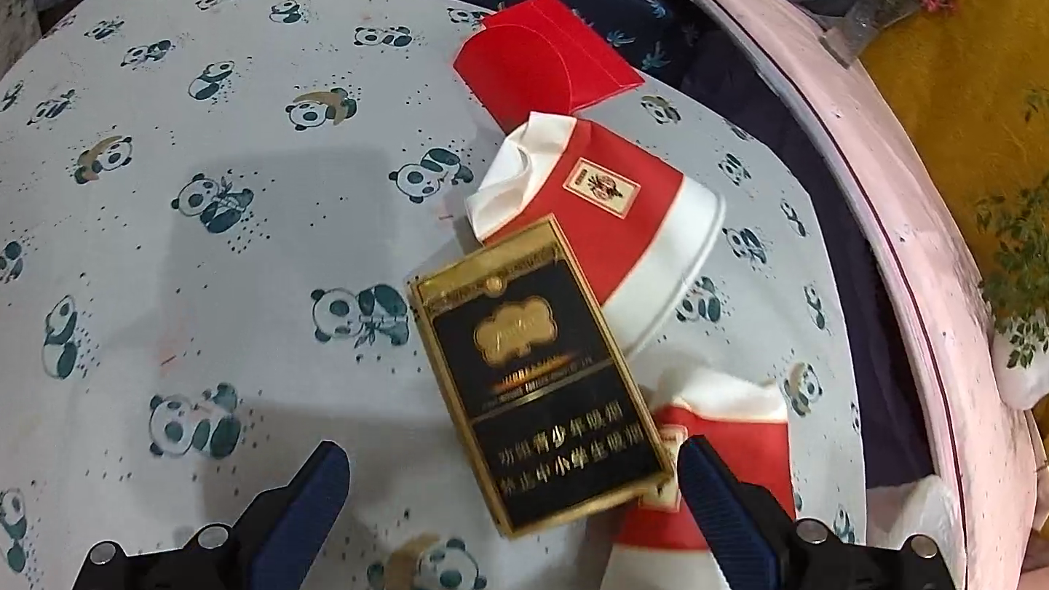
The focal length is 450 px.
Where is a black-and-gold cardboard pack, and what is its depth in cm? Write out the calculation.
Position in the image: (538, 373)
Edges: (484, 247), (592, 515)
Size in pixels = √((592 - 484)² + (515 - 247)²) = 289 px
True size ≈ 9.1 cm
Depth = focal length · true size / size in pixels = 450 · 9.1 / 289 = 14.2 cm
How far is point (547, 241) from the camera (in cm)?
14.3
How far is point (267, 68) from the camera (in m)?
0.185
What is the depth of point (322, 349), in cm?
14.1
